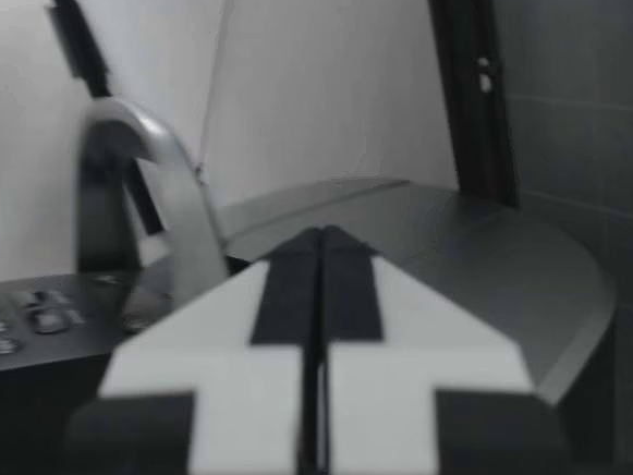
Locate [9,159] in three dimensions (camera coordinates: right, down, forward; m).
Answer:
(-0.360, -0.091, 0.810)

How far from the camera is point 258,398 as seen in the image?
0.064 meters

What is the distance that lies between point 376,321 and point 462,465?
0.023 m

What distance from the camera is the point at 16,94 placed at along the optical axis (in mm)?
779

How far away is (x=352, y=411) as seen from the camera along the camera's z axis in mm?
63

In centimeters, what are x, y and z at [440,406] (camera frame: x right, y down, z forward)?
(1.1, 1.5, 6.3)

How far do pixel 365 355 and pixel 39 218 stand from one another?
2.770 ft

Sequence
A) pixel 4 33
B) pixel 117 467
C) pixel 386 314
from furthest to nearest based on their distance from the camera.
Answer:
pixel 4 33 → pixel 386 314 → pixel 117 467

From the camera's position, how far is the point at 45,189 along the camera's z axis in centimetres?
82.7

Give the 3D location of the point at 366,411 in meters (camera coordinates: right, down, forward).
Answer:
(0.005, 0.016, 0.063)

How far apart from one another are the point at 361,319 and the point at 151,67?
58.2 cm

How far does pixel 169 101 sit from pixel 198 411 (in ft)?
1.927

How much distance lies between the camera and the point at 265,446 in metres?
0.059

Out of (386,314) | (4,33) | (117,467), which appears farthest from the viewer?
(4,33)

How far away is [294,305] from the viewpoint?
8.3cm

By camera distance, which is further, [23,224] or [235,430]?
[23,224]

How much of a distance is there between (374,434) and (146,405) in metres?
0.021

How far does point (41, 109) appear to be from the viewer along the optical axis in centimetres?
78.7

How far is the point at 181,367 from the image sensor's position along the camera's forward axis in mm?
69

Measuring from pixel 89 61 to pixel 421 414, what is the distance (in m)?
0.658

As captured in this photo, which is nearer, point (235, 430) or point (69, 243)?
point (235, 430)

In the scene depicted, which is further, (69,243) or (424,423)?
(69,243)

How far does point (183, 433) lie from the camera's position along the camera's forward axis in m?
0.060
